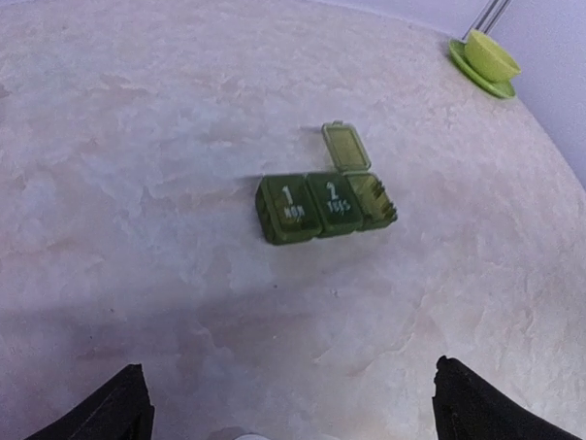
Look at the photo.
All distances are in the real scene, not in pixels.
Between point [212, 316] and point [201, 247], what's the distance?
4.0 cm
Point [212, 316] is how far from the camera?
17.1 cm
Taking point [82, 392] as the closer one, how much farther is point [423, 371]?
6.1 cm
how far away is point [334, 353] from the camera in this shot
18.0 cm
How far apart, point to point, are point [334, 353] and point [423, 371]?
6.3 cm
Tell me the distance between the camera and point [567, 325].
25.5 cm
